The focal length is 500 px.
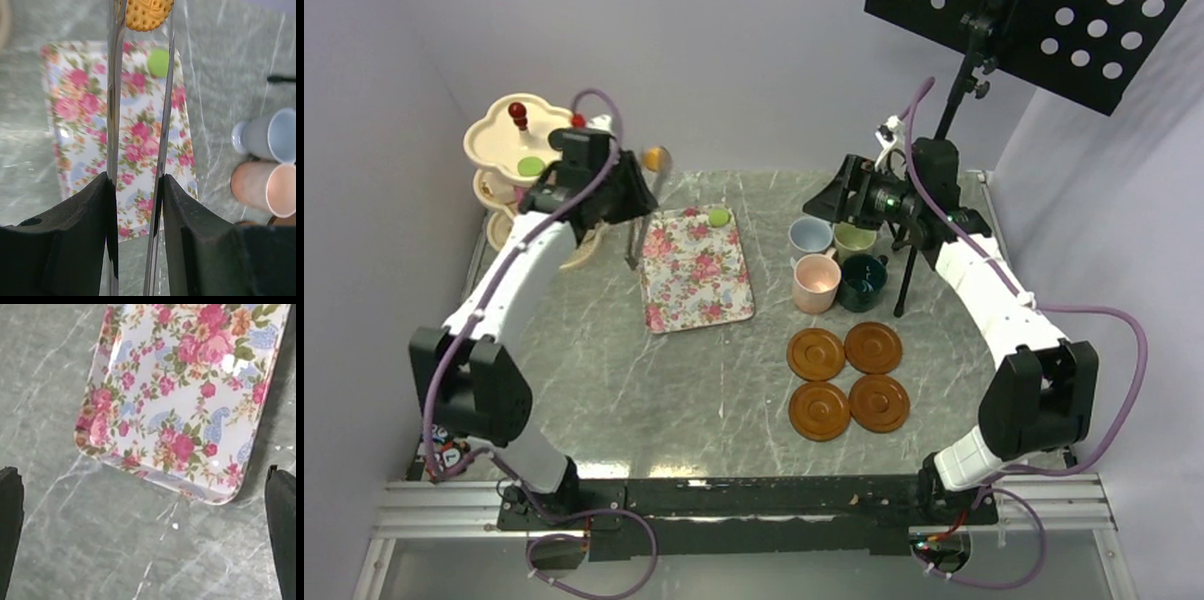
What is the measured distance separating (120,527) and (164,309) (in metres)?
0.222

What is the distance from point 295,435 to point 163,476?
0.437 ft

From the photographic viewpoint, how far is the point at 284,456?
39.7 centimetres

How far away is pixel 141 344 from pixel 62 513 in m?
0.207

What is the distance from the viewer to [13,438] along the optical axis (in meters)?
0.642

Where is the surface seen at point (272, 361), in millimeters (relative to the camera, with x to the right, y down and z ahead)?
(101, -74, 398)

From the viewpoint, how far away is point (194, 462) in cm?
45.0

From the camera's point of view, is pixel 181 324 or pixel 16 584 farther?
pixel 16 584

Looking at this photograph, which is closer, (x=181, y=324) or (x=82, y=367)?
(x=181, y=324)

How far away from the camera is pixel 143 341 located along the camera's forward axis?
19.91 inches

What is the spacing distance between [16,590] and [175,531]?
246 millimetres

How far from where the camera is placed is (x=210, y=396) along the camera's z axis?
0.445 metres

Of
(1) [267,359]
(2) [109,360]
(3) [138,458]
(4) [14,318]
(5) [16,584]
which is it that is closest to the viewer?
(1) [267,359]

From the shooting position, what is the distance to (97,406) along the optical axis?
54.1cm

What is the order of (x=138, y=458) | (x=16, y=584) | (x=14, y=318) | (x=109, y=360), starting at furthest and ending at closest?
(x=14, y=318) → (x=16, y=584) → (x=109, y=360) → (x=138, y=458)

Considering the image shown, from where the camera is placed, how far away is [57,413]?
59.0 centimetres

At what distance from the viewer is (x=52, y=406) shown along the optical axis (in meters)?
0.598

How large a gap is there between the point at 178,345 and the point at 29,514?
0.278 meters

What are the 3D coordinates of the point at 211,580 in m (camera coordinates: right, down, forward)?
(0.054, 0.108, 0.429)

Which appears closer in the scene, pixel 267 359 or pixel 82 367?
pixel 267 359

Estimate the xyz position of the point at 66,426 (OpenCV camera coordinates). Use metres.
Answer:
(-0.094, -0.031, 0.577)

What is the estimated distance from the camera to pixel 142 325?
51.0 centimetres

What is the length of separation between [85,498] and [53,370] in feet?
0.551
